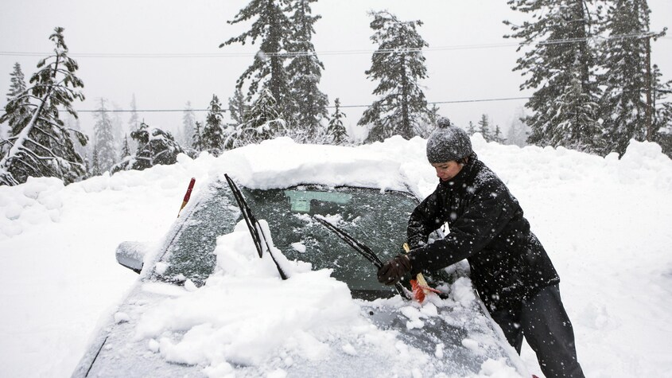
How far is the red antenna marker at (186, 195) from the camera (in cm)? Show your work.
Edge pixels: (194, 177), (179, 215)
Physical size across the view ≈ 31.0 cm
Size in the image = sqrt((194 - 179)^2 + (215 - 177)^2) = 41 px
Focal length ≈ 360 px
Depth = focal length * physical size / size in the image = 360 * 31.0 / 41 = 272.2 cm
